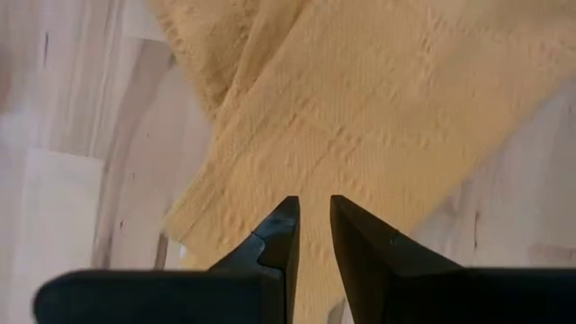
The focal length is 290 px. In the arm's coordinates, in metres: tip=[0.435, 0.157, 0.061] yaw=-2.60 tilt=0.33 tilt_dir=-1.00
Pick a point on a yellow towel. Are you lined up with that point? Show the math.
Yellow towel: at (366, 94)
Spot straight below the gripper: (307, 195)
Error right in the image ~ 0.029 m
Error up in the image ~ 0.052 m
Image right, in the arm's axes = (cos(yaw), sin(yaw)) = (cos(-2.60), sin(-2.60)) = (-0.857, -0.516)
Image up, in the arm's axes = (-sin(yaw), cos(yaw)) = (0.516, -0.857)
Move = error right * image right + error up * image up = 0.029 * (-0.857, -0.516) + 0.052 * (0.516, -0.857) = (0.002, -0.060) m
Goal = tip + move = (0.435, 0.157) + (0.002, -0.060) = (0.437, 0.097) m
Distance to move = sqrt(0.002**2 + (-0.060)**2) = 0.060 m
Lined up (within 0.02 m)? 0.060 >= 0.02, so no
